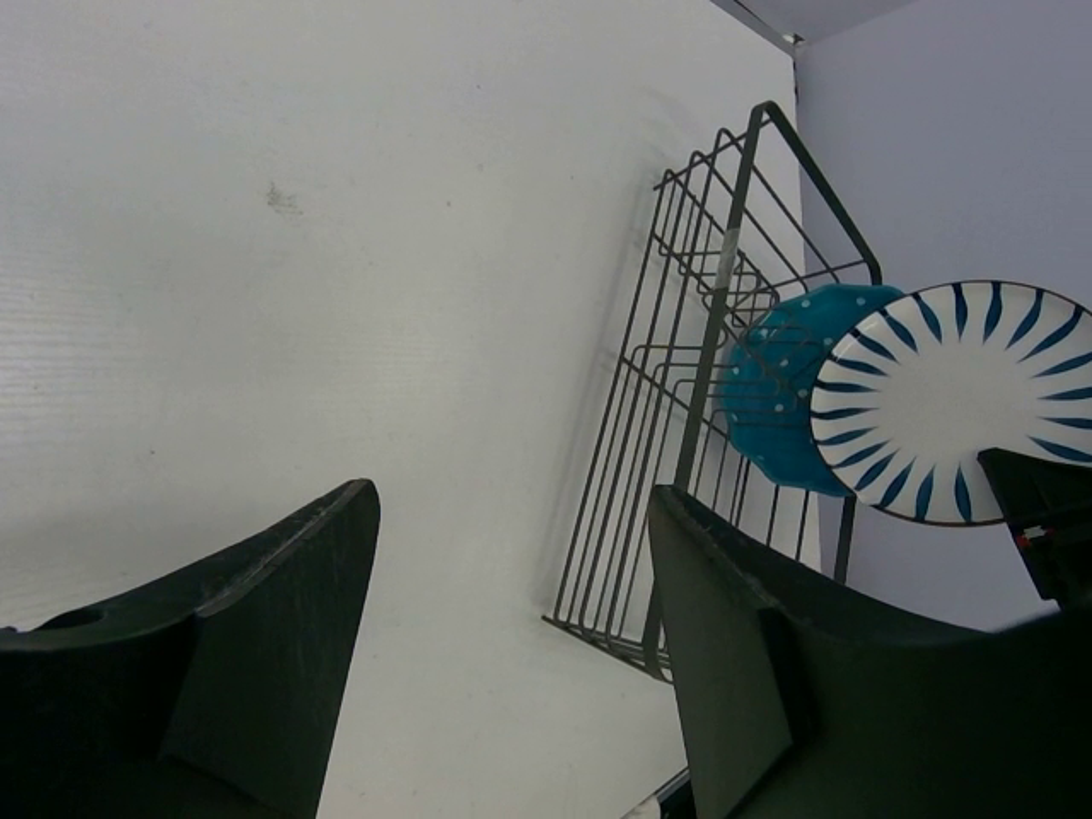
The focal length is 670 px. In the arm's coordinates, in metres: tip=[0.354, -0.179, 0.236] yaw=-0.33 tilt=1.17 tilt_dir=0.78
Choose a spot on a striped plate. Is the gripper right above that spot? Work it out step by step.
Striped plate: at (947, 401)
Spot straight below the gripper: (183, 485)
Offset right in the image: about 0.402 m
Offset up in the image: about 0.056 m
Image right, in the arm's axes = (cos(yaw), sin(yaw)) = (cos(-0.33), sin(-0.33)) = (0.946, -0.324)
Image up, in the arm's axes = (-sin(yaw), cos(yaw)) = (0.324, 0.946)
Move = offset right * image right + offset up * image up = 0.402 * (0.946, -0.324) + 0.056 * (0.324, 0.946) = (0.398, -0.077) m
New position = tip + move = (0.354, -0.179) + (0.398, -0.077) = (0.752, -0.256) m
Distance to move = sqrt(0.398^2 + (-0.077)^2) = 0.405 m
Lined up (within 0.02 m)? 0.405 >= 0.02, so no
